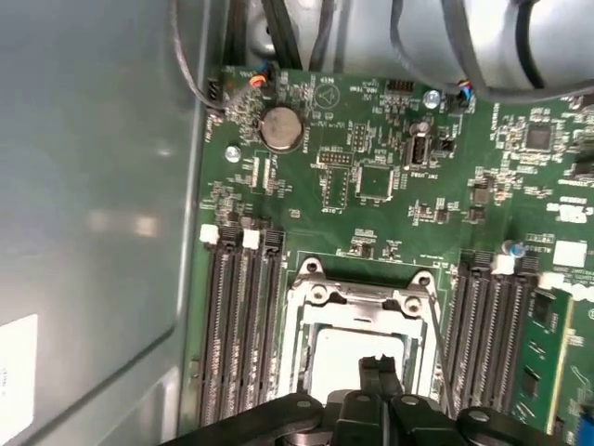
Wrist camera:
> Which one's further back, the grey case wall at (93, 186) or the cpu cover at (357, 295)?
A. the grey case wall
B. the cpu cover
B.
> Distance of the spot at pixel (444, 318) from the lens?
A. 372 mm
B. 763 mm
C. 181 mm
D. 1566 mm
C.
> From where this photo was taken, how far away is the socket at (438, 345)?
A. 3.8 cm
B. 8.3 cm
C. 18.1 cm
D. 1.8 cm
C.
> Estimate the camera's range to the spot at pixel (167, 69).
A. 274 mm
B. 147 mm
B.
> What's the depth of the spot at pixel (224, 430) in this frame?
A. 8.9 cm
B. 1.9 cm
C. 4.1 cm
A.
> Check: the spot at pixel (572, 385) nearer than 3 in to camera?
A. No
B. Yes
A.
